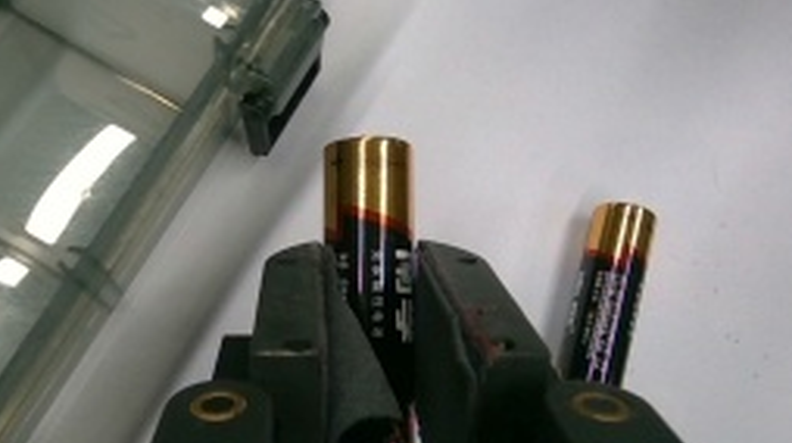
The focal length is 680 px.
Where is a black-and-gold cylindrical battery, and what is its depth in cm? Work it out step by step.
Position in the image: (612, 272)
Opposite edges: (574, 285), (638, 299)
Size in pixels = sqrt((638 - 574)^2 + (299 - 285)^2) = 66 px
Real size: about 2.1 cm
Depth = focal length * real size / size in pixels = 680 * 2.1 / 66 = 21.6 cm
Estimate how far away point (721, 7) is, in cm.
29.9
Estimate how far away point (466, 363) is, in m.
0.082
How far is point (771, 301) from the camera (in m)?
0.260
